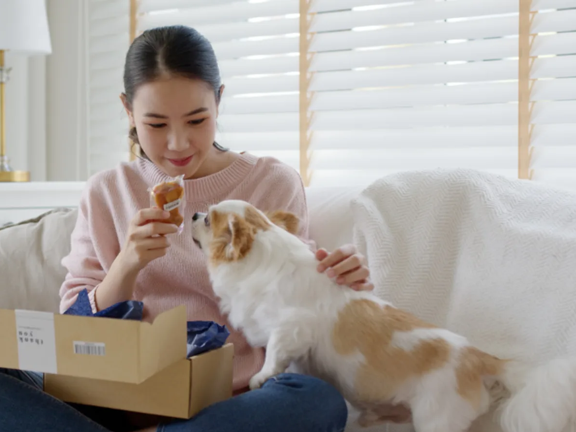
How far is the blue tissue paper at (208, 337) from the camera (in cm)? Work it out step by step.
Edges: (187, 334), (229, 334)
True size ≈ 7.8 cm
Apparent size = 229 - 187 = 42 px
Focal length ≈ 790 px
Depth = focal length · true size / apparent size = 790 · 7.8 / 42 = 146.7 cm
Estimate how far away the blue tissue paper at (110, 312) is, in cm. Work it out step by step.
Edges: (62, 313), (142, 319)
True size ≈ 15.4 cm
Apparent size = √((142 - 62)² + (319 - 313)²) = 80 px
Depth = focal length · true size / apparent size = 790 · 15.4 / 80 = 152.1 cm
